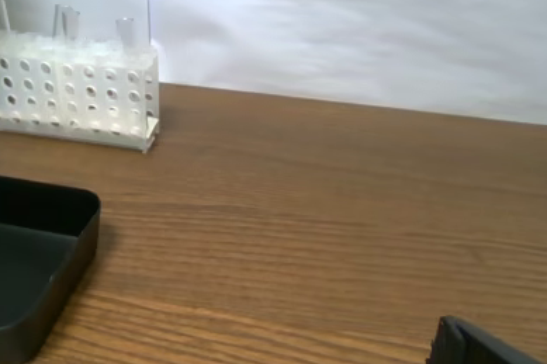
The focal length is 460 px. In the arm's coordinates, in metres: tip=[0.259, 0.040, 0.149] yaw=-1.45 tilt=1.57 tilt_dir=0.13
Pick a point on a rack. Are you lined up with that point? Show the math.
Rack: at (65, 93)
Going straight down, the gripper lands: below the image
Error right in the image ≈ -0.160 m
Error up in the image ≈ 0.348 m
Image right, in the arm's axes = (cos(yaw), sin(yaw)) = (cos(-1.45), sin(-1.45)) = (0.121, -0.993)
Image up, in the arm's axes = (-sin(yaw), cos(yaw)) = (0.993, 0.121)
Move = error right × image right + error up × image up = -0.160 × (0.121, -0.993) + 0.348 × (0.993, 0.121) = (0.326, 0.201) m
Target = tip + move = (0.259, 0.040) + (0.326, 0.201) = (0.585, 0.241) m
Length of the move = √(0.326² + 0.201²) = 0.383 m
Lined up (within 0.02 m)? 0.383 ≥ 0.02, so no
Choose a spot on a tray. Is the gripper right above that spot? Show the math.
Tray: at (63, 276)
Going straight down, the gripper lands: below the image
Error right in the image ≈ -0.094 m
Error up in the image ≈ 0.135 m
Image right, in the arm's axes = (cos(yaw), sin(yaw)) = (cos(-1.45), sin(-1.45)) = (0.121, -0.993)
Image up, in the arm's axes = (-sin(yaw), cos(yaw)) = (0.993, 0.121)
Move = error right × image right + error up × image up = -0.094 × (0.121, -0.993) + 0.135 × (0.993, 0.121) = (0.123, 0.110) m
Target = tip + move = (0.259, 0.040) + (0.123, 0.110) = (0.382, 0.150) m
Length of the move = √(0.123² + 0.110²) = 0.165 m
Lined up (within 0.02 m)? 0.165 ≥ 0.02, so no
